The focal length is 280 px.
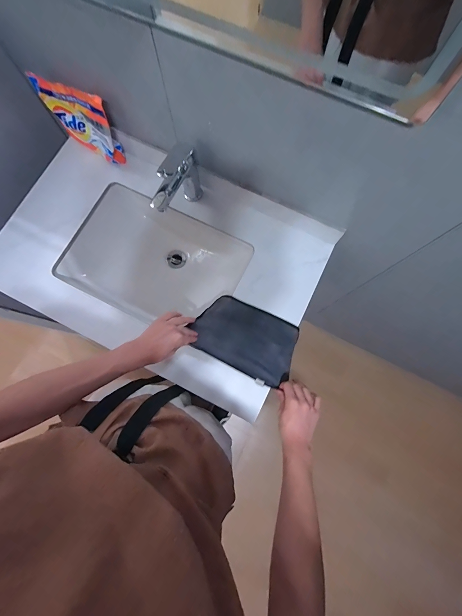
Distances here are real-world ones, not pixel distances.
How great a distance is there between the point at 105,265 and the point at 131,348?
0.363 m

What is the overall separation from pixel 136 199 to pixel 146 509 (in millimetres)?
728

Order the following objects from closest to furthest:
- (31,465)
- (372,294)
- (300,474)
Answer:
(31,465)
(300,474)
(372,294)

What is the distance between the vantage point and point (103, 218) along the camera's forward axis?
0.748 meters

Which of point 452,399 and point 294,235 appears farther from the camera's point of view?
point 452,399

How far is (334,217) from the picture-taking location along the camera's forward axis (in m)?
0.648

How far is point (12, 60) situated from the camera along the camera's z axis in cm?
63.0

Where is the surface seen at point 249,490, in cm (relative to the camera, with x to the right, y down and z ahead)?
(8.1, 81.3, 123.1)

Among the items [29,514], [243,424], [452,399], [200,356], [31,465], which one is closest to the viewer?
[29,514]

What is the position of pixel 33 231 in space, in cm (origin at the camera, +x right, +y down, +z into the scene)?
(-49.4, -19.2, 69.1)

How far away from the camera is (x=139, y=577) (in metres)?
0.235

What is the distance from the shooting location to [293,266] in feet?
2.173

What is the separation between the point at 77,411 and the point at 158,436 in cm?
16.2

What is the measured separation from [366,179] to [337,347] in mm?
1106

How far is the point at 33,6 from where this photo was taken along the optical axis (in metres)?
0.529

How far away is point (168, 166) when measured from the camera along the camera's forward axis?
602 millimetres

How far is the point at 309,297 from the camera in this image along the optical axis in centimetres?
66.8

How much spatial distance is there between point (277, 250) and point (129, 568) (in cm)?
60.0

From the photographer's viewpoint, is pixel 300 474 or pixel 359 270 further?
pixel 359 270

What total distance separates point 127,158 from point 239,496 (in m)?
1.384

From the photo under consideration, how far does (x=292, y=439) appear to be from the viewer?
54.4 cm

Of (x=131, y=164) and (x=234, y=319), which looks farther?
(x=131, y=164)

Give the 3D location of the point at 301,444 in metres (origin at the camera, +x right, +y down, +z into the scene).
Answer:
(0.138, 0.268, 0.540)
